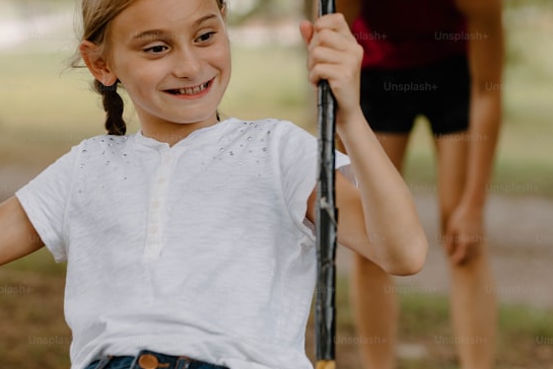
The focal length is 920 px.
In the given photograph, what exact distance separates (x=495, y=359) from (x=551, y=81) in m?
15.8

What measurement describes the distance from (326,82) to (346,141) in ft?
0.42

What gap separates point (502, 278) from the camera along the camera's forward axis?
6.53 meters

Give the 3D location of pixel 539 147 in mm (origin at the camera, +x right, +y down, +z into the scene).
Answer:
(4310, -607, 15000)

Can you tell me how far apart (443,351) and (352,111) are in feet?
10.6

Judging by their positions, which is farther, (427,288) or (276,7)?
(276,7)

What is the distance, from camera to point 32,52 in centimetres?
3313

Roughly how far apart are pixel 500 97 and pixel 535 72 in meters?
15.8

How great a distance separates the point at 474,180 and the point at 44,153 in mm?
9331

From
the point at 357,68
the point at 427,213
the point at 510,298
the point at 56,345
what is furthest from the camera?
the point at 427,213

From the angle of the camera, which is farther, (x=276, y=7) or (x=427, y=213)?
(x=276, y=7)

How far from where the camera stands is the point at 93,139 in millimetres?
2084

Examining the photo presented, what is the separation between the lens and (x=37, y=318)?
4901mm

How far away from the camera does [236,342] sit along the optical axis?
1779 millimetres

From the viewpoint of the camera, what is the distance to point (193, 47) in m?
1.92

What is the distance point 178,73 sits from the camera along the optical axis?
6.25 feet

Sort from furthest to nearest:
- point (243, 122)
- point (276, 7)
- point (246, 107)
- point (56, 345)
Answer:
point (246, 107) → point (276, 7) → point (56, 345) → point (243, 122)

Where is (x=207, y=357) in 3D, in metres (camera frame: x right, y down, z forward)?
(-0.13, 0.33, 1.77)

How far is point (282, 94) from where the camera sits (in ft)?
71.3

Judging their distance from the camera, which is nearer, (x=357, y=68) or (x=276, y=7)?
(x=357, y=68)

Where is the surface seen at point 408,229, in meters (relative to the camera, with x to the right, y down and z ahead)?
(0.25, 0.09, 1.75)

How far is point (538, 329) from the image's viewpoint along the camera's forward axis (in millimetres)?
5039

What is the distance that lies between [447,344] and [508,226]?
374 centimetres
